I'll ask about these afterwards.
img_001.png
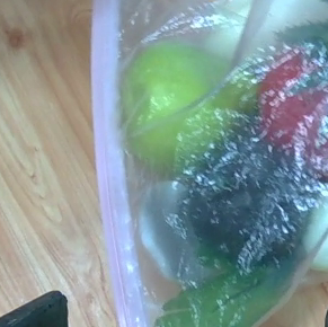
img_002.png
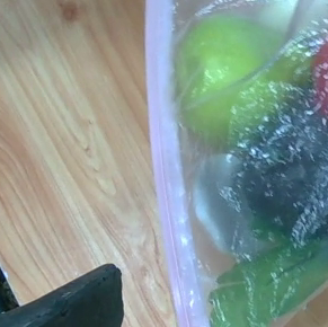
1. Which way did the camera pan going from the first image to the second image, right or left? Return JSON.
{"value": "left"}
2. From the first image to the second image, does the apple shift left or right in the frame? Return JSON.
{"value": "right"}
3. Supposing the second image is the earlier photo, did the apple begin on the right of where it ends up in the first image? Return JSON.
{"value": "yes"}
